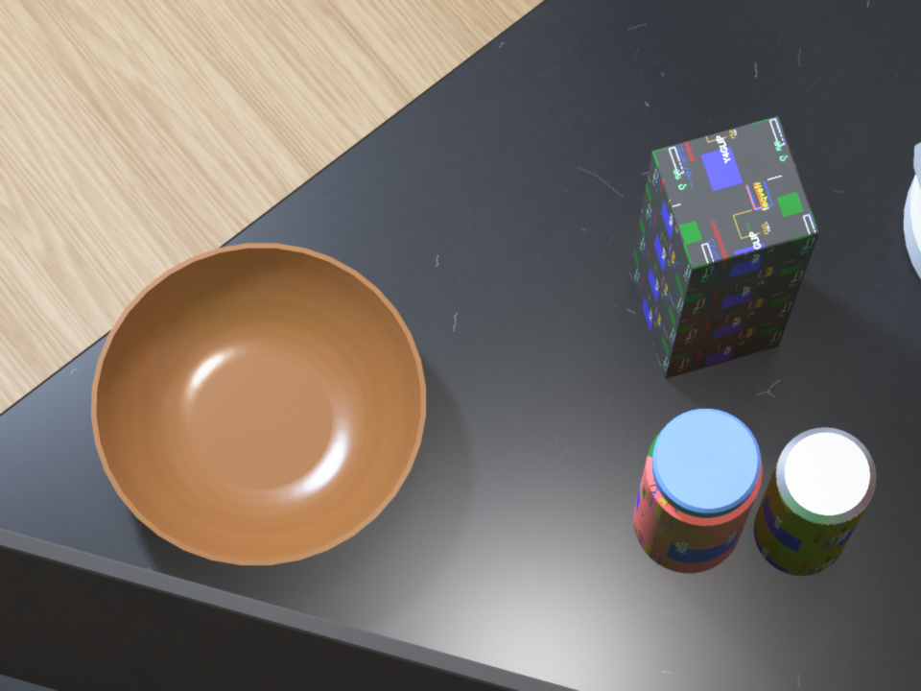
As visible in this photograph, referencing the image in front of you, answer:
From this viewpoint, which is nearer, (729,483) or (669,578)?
(729,483)

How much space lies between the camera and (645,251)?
5.576 feet

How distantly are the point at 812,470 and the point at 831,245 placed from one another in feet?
0.722

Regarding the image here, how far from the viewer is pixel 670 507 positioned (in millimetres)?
1609

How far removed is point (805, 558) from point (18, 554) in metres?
0.552

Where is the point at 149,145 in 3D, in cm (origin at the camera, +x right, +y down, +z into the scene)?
(-27.2, -17.5, 265.0)

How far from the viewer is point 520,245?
178.3cm

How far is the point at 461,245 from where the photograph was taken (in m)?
1.783

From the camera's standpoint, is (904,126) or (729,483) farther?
(904,126)

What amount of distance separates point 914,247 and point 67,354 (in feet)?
3.378

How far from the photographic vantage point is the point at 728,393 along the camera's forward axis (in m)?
1.757

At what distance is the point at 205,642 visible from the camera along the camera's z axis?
1354 millimetres

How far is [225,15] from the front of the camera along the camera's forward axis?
2685mm

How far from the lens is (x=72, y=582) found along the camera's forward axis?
4.277 ft

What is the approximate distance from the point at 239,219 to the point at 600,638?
99.3 centimetres

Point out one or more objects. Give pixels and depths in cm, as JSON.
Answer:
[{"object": "bowl", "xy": [258, 404], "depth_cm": 175.0}, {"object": "box", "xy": [721, 246], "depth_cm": 156.7}]

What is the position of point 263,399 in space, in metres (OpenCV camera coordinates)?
(-0.114, 0.031, 1.751)

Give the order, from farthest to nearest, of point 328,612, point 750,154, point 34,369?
point 34,369, point 328,612, point 750,154
